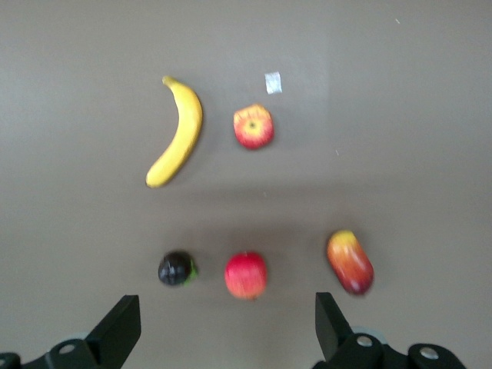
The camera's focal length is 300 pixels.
If the robot's other arm moved the banana into line with this gripper, toward which side of the image would it move it?
a: right
b: left
a
Keeping the small dark purple fruit near x=177, y=267 still, would the gripper need to go left to be in line with it?
a: No
b: Yes
b
Going by the photo, to move the apple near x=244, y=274 to where the banana is, would you go right or left?
a: left
b: right
a
